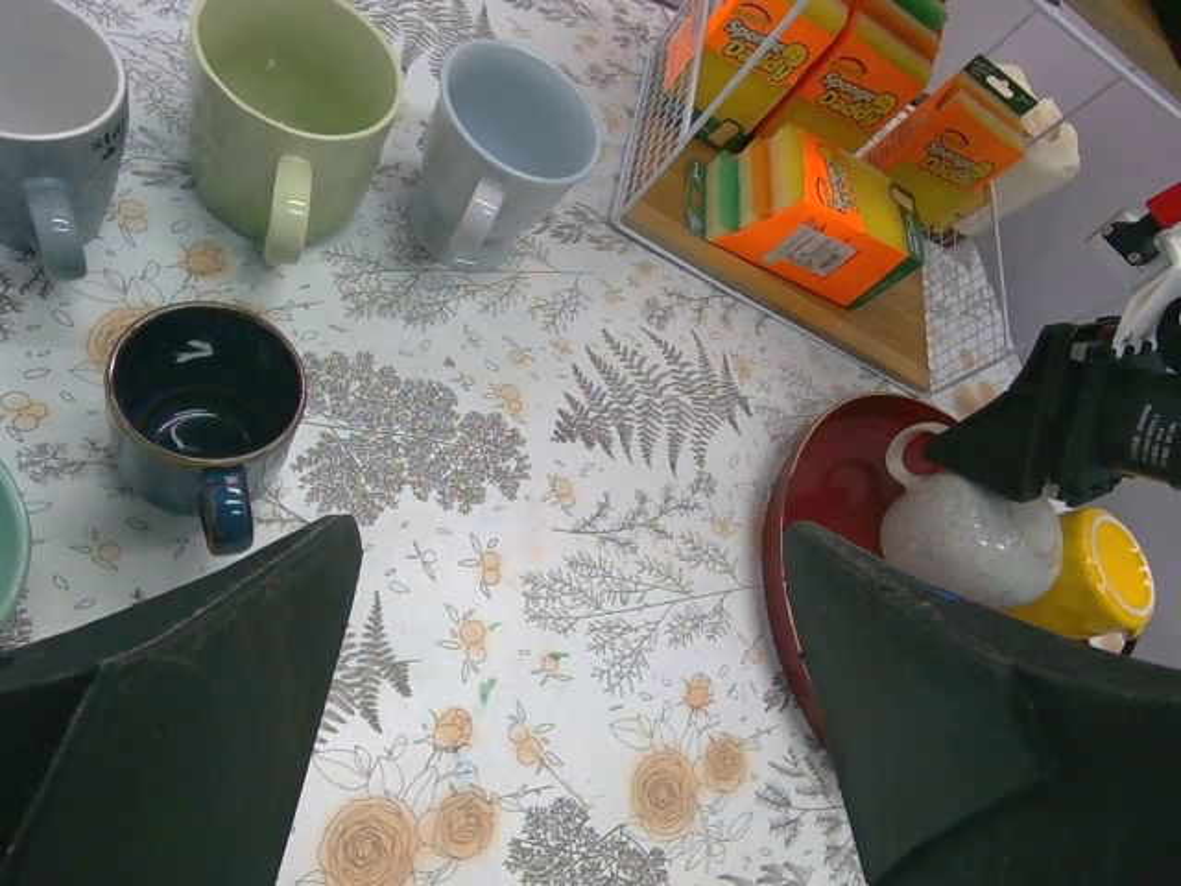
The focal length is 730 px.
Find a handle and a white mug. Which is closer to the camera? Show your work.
Handle: at (292, 174), depth ≈ 29.5 cm
White mug: at (978, 545), depth ≈ 43.2 cm
Comparison: 29.5 < 43.2
Answer: handle
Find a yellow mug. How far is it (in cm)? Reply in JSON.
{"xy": [1104, 591], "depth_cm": 45.6}
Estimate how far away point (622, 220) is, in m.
0.483
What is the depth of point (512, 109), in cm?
38.2
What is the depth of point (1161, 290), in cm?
35.6
